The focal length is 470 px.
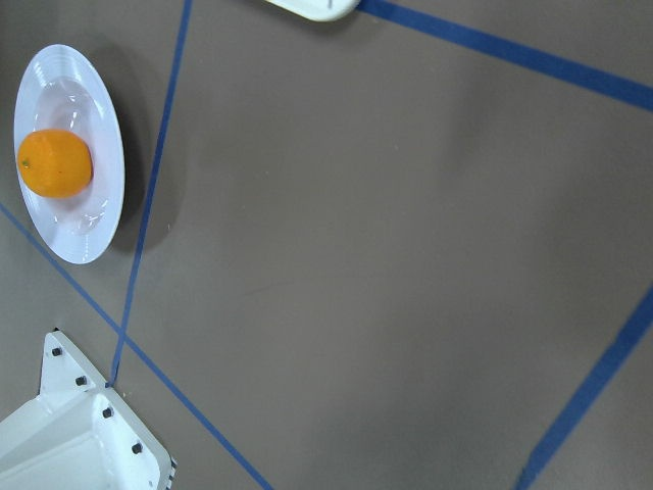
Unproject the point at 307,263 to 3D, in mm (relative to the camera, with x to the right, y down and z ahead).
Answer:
(-15, 16, 363)

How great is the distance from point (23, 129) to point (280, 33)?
0.365 meters

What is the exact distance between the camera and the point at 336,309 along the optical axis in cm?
35.3

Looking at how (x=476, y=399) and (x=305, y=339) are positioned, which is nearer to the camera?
(x=476, y=399)

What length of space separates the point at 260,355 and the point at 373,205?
17.6 cm

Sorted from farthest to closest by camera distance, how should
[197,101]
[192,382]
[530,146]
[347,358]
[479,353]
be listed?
[192,382]
[197,101]
[347,358]
[479,353]
[530,146]

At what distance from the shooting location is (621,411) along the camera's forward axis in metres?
0.251

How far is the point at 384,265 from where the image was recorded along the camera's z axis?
32.4 centimetres

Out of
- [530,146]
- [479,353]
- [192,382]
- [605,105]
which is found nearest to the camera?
[605,105]

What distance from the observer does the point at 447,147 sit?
0.937 feet

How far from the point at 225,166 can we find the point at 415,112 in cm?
17.7

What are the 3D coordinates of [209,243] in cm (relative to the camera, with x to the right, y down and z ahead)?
(-10.6, 0.0, 42.7)

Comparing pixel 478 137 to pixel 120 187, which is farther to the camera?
pixel 120 187

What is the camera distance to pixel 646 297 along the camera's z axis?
0.778 ft

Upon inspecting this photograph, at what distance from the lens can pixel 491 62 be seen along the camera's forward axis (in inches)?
10.39

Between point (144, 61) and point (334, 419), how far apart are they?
36.3 centimetres

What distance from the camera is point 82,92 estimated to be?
0.475 m

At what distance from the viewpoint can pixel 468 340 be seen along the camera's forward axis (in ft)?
0.972

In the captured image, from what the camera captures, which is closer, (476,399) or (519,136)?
(519,136)

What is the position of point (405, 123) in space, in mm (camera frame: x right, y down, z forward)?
(50, -76, 299)

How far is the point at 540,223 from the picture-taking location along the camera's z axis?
262mm

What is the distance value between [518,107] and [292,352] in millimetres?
248

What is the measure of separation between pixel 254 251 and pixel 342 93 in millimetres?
149
